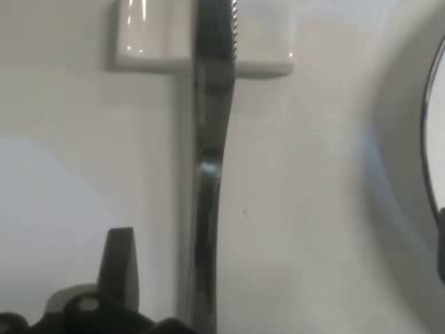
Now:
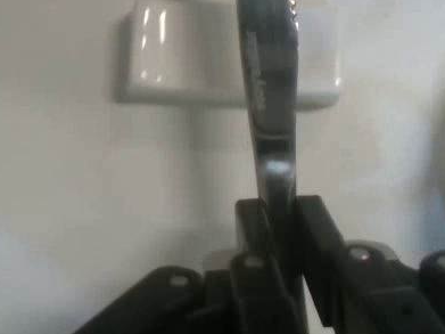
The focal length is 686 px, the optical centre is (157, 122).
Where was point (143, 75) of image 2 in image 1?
[129, 49]
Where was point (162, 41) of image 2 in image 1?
[144, 20]
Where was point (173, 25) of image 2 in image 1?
[153, 6]
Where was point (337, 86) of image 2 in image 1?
[291, 57]
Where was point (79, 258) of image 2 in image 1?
[73, 200]
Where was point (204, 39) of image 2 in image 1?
[179, 18]
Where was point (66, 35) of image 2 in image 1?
[65, 15]
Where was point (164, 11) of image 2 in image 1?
out of view
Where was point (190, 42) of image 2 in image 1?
[167, 21]
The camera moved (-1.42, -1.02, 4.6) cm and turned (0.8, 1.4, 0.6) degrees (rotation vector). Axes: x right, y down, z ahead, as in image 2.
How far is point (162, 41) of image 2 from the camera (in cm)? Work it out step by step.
In image 1: (144, 20)
Lens distortion: small
Corrected for the turn = (144, 20) rotated by (-0.8, -1.4, -0.6) degrees = (126, 30)
Parallax in x = 126 - 162 = -36 px
Pixels from centre = 126 - 157 = -31 px
Depth = (focal length · move right - pixels from centre · move ahead) / parallax = (686 · (-1.42) - (-31) · 4.6) / (-36) = (-974.12 - (-142.6)) / (-36) = -831.52 / (-36) = 23.1 cm
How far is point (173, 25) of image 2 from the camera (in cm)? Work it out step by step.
In image 1: (153, 6)
Lens distortion: small
Corrected for the turn = (153, 6) rotated by (-0.8, -1.4, -0.6) degrees = (135, 16)
Parallax in x = 135 - 173 = -38 px
Pixels from centre = 135 - 157 = -22 px
Depth = (focal length · move right - pixels from centre · move ahead) / parallax = (686 · (-1.42) - (-22) · 4.6) / (-38) = (-974.12 - (-101.2)) / (-38) = -872.92 / (-38) = 23.0 cm
